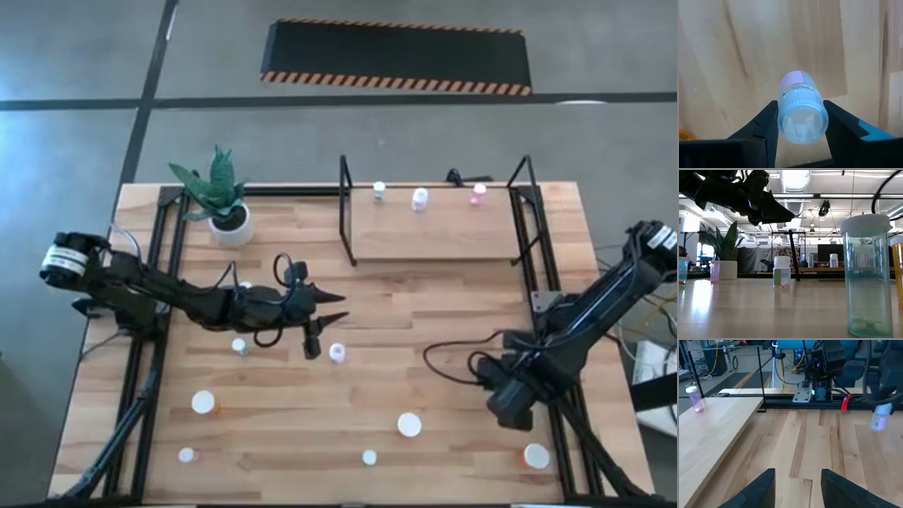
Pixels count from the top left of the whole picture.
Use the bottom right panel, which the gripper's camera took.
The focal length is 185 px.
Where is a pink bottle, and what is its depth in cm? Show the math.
Position in the image: (695, 399)
Endpoints: (690, 386), (701, 410)
Apparent span = √((701 - 690)² + (410 - 386)²) = 26 px
Actual span ≈ 6.7 cm
Distance from the camera = focal length · actual span / apparent span = 185 · 6.7 / 26 = 47.7 cm
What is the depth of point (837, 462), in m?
0.349
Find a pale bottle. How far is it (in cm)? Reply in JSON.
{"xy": [881, 417], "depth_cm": 39.8}
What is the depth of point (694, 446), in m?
0.355
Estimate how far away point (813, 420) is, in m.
0.484
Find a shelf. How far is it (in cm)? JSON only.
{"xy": [706, 448], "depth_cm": 34.6}
